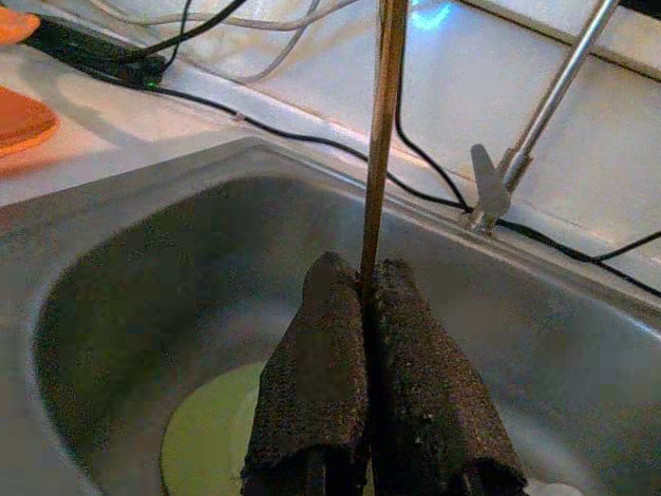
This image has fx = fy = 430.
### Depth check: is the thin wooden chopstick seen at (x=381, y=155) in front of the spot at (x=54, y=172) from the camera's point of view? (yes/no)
Yes.

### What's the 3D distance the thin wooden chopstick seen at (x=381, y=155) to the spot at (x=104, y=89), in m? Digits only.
0.431

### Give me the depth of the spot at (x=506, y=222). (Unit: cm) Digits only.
48.2

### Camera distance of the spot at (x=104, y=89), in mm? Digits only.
412

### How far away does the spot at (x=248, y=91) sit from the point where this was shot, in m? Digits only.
0.485

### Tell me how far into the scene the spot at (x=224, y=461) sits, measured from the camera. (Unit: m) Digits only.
0.302

